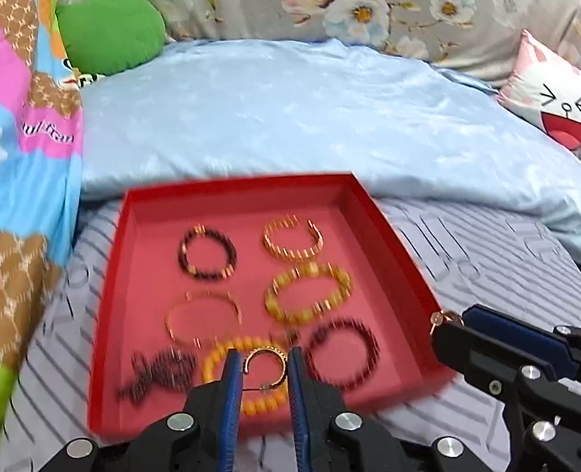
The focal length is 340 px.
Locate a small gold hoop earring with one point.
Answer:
(263, 361)

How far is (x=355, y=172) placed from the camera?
15.70 inches

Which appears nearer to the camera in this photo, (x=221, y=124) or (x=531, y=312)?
(x=531, y=312)

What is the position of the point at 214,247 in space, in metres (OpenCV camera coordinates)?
(-0.075, 0.011, 0.325)

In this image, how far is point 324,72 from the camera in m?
0.775

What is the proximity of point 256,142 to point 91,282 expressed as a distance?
266 mm

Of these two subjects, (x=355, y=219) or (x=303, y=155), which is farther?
(x=303, y=155)

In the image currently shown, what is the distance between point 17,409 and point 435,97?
0.972m

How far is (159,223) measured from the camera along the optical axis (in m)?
0.344

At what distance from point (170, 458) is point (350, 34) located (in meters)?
1.205

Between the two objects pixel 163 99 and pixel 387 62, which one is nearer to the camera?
pixel 163 99

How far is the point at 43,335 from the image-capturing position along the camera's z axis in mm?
226

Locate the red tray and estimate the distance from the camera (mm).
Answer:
(405, 288), 271 mm

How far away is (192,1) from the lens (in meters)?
0.827

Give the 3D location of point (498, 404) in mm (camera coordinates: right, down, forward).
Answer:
(179, 133, 215)

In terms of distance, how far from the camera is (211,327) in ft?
0.842

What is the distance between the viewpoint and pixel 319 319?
271 mm

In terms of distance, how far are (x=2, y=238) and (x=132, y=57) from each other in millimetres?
707

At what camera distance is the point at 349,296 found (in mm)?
292
